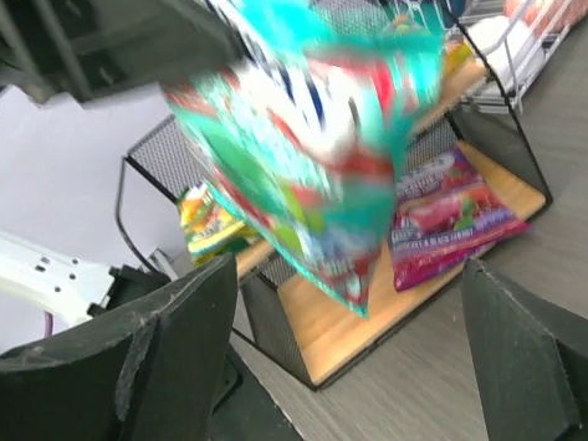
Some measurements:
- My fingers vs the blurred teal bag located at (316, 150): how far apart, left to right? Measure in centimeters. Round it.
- left 1 cm
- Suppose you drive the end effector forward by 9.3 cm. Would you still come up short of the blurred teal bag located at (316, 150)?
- no
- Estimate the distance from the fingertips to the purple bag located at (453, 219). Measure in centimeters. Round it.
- 32 cm
